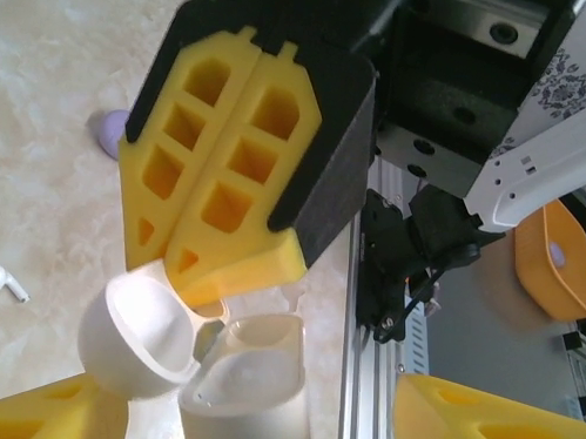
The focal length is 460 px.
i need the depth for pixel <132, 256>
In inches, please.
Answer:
I'd estimate 4.2 in.
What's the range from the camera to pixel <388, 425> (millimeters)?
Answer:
Roughly 466 mm from the viewpoint.
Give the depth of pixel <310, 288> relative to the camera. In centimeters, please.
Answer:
Close to 48.1 cm.
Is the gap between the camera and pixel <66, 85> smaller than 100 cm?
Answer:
Yes.
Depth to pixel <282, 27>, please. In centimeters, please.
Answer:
Maybe 10.0 cm.
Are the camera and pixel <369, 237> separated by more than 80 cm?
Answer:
No.
